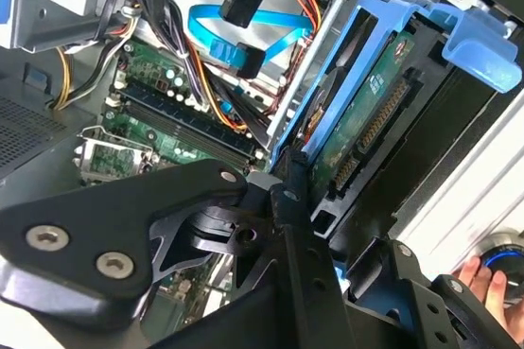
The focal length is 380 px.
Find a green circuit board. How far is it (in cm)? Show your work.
Position in the image: (383, 87)
Endpoints: (313, 199), (413, 41)
Span in the image = √((413 − 313)² + (199 − 41)²) = 187 px
Actual span ≈ 6.0 cm
Depth = focal length × actual span ÷ span in the image = 380 × 6.0 ÷ 187 = 12.2 cm
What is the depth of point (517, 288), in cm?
42.2
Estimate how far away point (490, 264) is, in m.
0.435
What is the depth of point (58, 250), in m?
0.063
